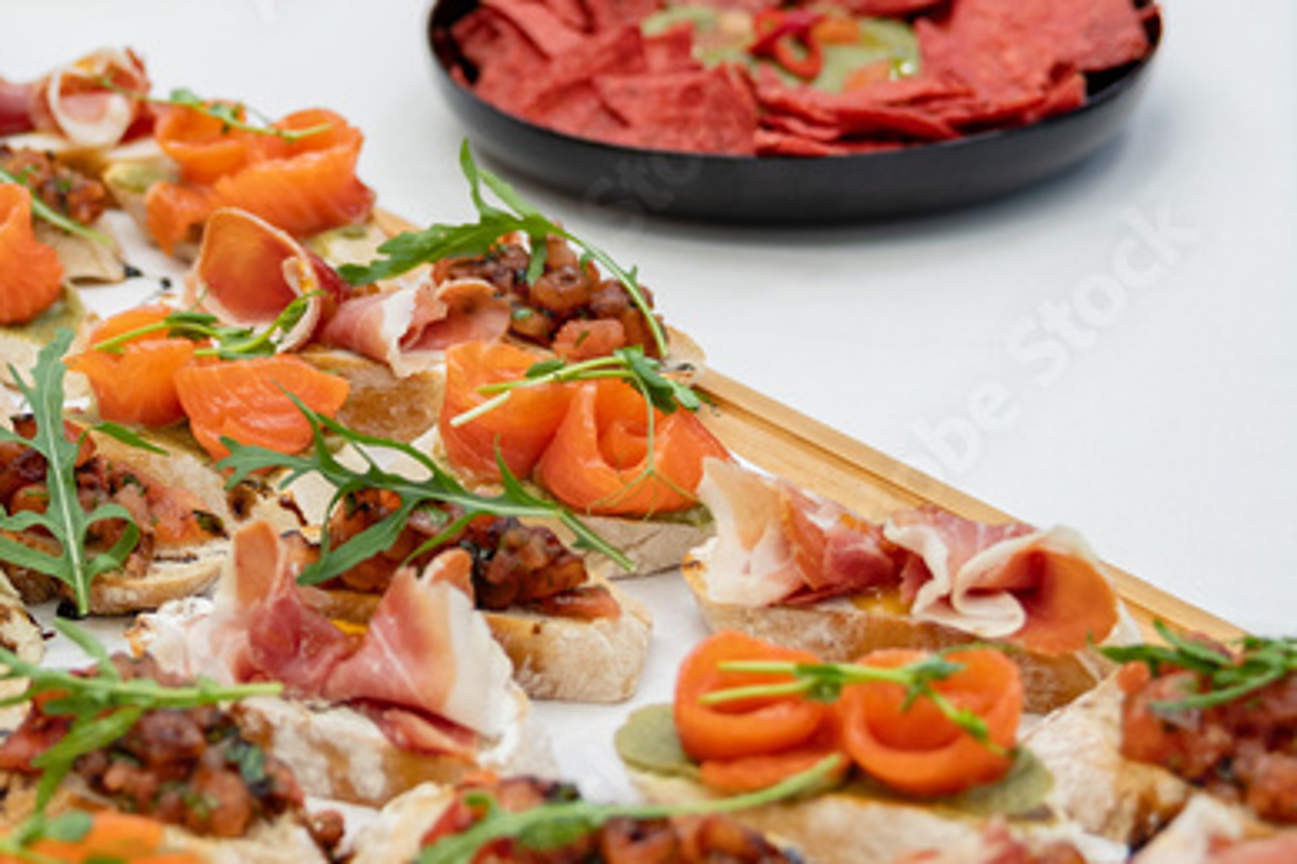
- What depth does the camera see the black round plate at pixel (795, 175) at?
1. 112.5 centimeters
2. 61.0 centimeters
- 1. 112.5 centimeters
